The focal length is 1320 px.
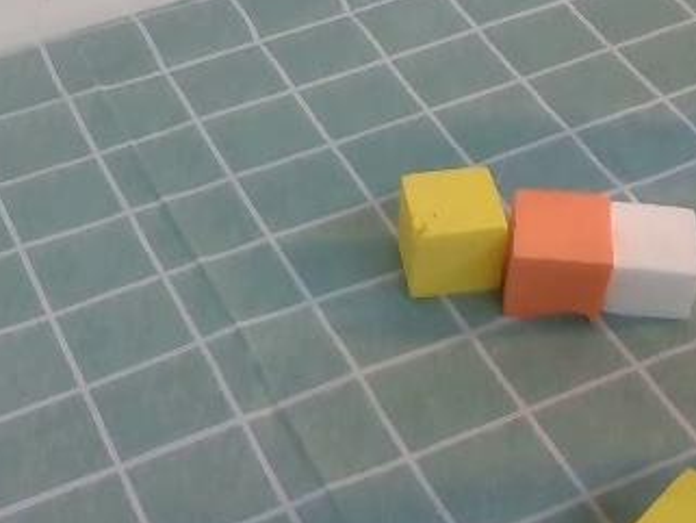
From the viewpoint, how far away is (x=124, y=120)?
1.952 feet

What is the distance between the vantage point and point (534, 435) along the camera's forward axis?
48.0 centimetres

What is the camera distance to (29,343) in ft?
1.661

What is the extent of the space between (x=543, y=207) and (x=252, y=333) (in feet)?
0.397

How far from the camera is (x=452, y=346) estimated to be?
0.507m

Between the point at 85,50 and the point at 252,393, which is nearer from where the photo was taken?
the point at 252,393

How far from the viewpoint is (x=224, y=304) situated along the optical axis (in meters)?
0.520

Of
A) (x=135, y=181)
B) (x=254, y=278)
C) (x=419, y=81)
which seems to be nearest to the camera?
(x=254, y=278)

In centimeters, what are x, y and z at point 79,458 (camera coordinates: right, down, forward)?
(-9.7, 7.2, 47.0)

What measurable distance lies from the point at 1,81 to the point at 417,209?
0.738 feet

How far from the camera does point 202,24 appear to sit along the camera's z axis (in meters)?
0.642

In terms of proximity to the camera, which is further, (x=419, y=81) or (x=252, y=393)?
(x=419, y=81)

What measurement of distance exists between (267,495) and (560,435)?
0.108 metres

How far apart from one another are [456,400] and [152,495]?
4.61 inches

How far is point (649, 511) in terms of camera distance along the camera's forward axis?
41.9 cm

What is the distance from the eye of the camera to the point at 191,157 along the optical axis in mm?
579

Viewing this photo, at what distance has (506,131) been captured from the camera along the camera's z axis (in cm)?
59.2

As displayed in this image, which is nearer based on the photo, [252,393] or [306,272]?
[252,393]

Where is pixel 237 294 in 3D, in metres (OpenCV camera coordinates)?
(-0.044, 0.013, 0.524)

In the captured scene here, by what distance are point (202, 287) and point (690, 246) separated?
7.41 inches

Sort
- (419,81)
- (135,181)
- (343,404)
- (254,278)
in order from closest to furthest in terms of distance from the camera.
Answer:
(343,404) → (254,278) → (135,181) → (419,81)

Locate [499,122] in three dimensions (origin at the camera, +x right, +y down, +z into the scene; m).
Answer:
(0.067, -0.062, 0.596)

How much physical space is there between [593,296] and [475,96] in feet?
0.458
